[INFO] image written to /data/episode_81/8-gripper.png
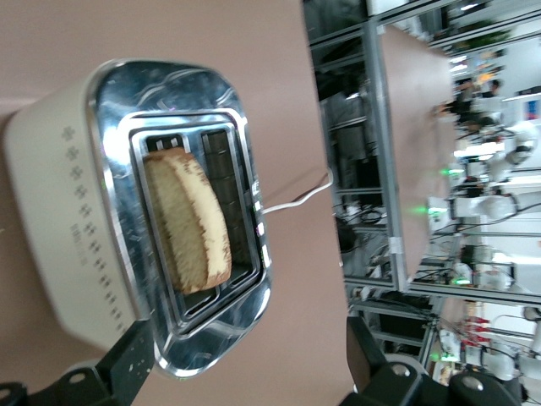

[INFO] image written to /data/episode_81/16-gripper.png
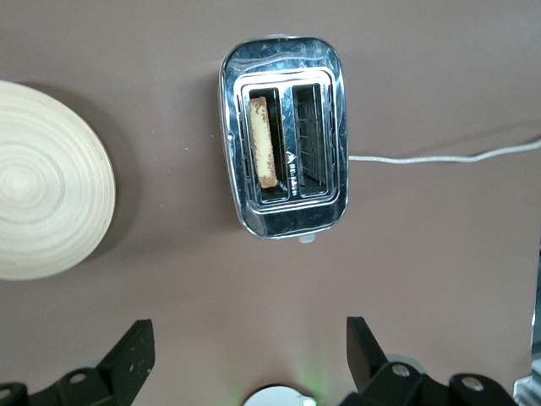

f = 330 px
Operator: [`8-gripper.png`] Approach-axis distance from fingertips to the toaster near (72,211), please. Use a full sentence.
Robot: The gripper's remaining advance to be level with the toaster near (72,211) is 73 mm.
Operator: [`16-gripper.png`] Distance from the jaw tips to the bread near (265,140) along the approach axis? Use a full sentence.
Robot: The along-axis distance from the fingertips to the bread near (265,140) works out to 259 mm.
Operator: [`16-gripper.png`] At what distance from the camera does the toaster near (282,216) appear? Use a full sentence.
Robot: The z-distance from the camera to the toaster near (282,216) is 425 mm.
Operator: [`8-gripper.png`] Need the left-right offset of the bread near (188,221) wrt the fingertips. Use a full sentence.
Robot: The left/right gap between the gripper fingers and the bread near (188,221) measures 43 mm to the left.
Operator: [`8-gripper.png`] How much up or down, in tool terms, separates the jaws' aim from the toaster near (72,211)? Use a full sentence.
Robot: Relative to where the jaws point in the wrist view, the toaster near (72,211) is 47 mm up.
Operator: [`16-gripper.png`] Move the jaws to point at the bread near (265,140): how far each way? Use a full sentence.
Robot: Centering the claw on the bread near (265,140) means moving it 4 mm to the right and 110 mm up.
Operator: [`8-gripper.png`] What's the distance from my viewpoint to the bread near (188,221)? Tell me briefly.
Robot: The bread near (188,221) is at a depth of 212 mm.
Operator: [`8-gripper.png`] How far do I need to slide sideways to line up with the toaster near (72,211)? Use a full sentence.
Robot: Laterally, the toaster near (72,211) lies away from the gripper tips by 129 mm to the left.
